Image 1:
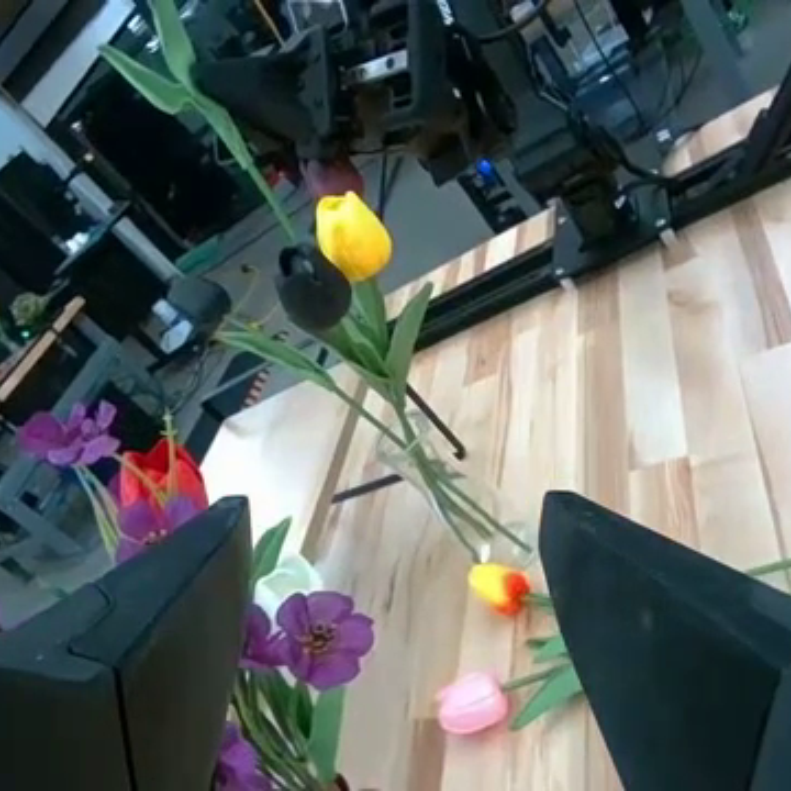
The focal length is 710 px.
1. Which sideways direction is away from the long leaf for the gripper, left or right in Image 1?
Right
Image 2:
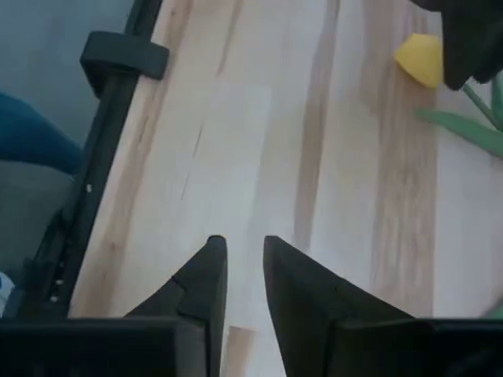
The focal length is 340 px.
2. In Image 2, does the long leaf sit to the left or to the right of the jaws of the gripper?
Right
